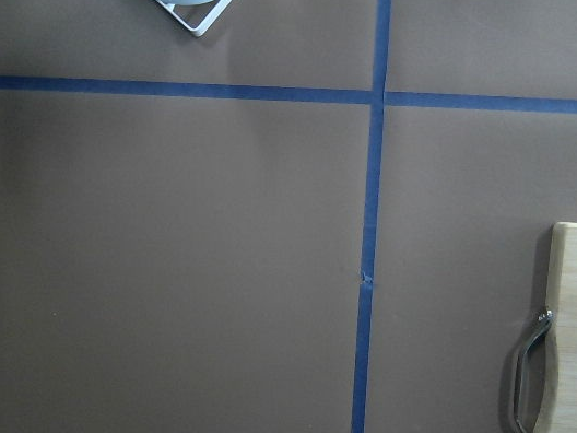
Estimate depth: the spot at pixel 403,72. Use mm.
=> about 370 mm
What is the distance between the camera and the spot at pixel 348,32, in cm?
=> about 36.9 cm
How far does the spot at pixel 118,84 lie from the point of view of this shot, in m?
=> about 0.372 m
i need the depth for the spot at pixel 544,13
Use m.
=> about 0.366 m
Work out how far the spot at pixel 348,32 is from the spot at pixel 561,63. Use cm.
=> about 15.3 cm
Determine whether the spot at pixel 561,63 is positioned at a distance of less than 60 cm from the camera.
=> yes
